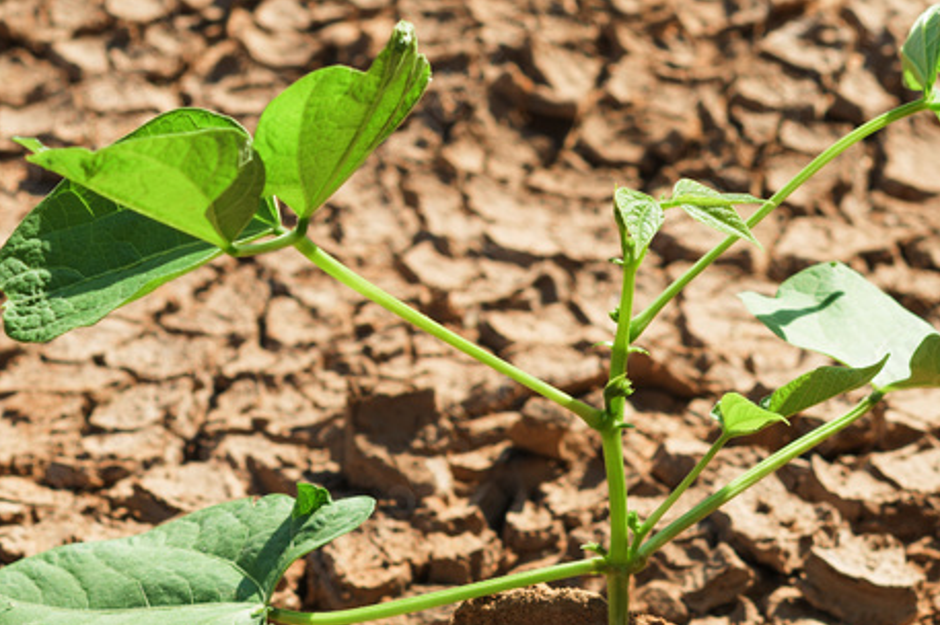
Operator: So is the branching stem @ x=443, y=597 further from the camera than 10 in, would you say? Yes or no?
Robot: Yes
Operator: which one is more distant the young plant @ x=282, y=181 or pixel x=790, y=500
Robot: Pixel x=790, y=500
Operator: Tell me how far into the scene pixel x=420, y=461 sits, measured from the camera. Report lengths in inches.
Robot: 29.8 in
Operator: How far off is the green leaf @ x=147, y=607 from whoever took this picture (inches)?
Robot: 20.4 in
Operator: Work out which of the plant stem @ x=620, y=500 and pixel x=858, y=564 is closer to the camera.
Robot: The plant stem @ x=620, y=500
